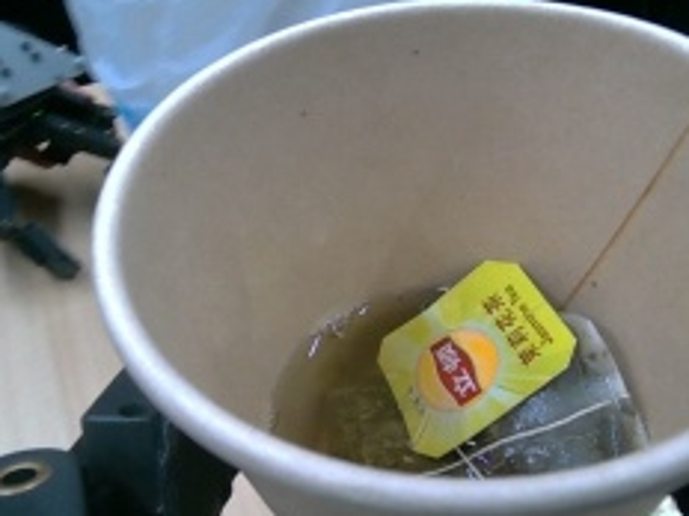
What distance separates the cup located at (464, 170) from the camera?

0.111 metres

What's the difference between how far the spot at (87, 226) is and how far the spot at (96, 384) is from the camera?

0.101 metres

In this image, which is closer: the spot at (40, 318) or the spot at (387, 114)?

The spot at (387, 114)

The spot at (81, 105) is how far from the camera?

0.435 metres

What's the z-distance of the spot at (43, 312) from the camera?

0.397 metres

